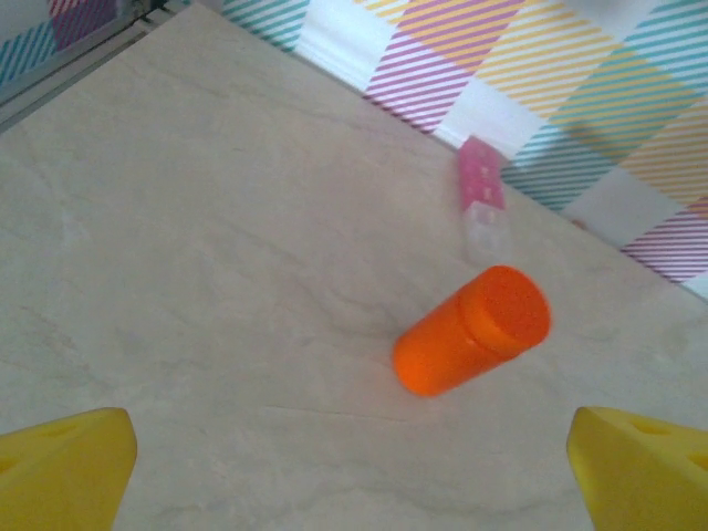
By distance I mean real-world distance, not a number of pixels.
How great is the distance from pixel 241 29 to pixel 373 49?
0.463ft

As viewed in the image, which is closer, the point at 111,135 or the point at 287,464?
the point at 287,464

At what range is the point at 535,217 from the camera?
478mm

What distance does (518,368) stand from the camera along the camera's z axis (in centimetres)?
36.4

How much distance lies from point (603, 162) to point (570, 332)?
18.2 cm

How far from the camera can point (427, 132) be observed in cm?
48.7

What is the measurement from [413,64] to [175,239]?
0.294 m

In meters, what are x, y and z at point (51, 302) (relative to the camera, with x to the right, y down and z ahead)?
(-0.178, 0.021, 0.259)

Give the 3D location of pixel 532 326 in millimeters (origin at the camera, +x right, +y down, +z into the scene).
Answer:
(103, 33, 241)

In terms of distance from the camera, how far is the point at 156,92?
37.0 centimetres

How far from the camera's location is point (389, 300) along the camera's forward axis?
351 millimetres

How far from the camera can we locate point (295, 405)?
28.2cm

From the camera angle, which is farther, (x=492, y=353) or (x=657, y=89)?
(x=657, y=89)

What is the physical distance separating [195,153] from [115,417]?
0.997ft

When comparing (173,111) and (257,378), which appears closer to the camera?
(257,378)

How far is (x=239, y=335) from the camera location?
0.291m

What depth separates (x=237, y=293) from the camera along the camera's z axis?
30.6 centimetres

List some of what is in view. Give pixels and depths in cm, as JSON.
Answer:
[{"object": "vial", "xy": [470, 332], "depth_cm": 24.6}, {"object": "slim pink tube", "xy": [481, 188], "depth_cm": 43.0}]
